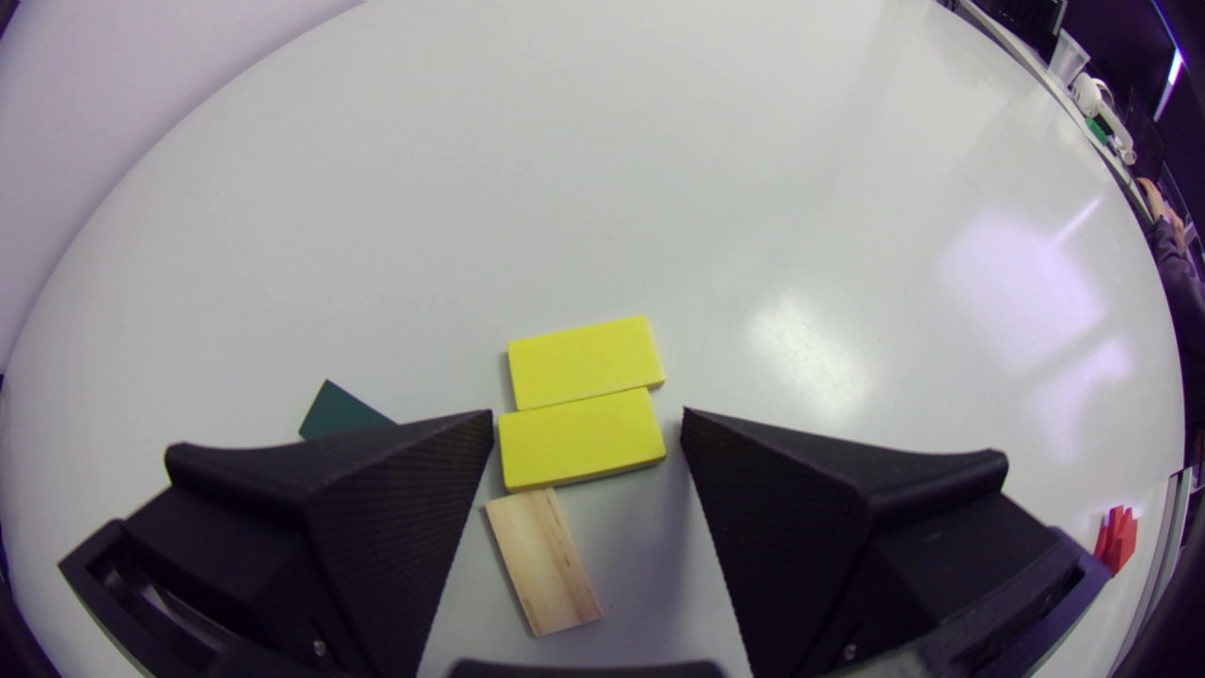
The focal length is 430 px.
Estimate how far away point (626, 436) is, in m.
0.108
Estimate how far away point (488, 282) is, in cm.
13.9
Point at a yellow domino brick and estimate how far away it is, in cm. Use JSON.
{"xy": [591, 361], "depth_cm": 11.9}
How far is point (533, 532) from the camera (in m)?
0.100
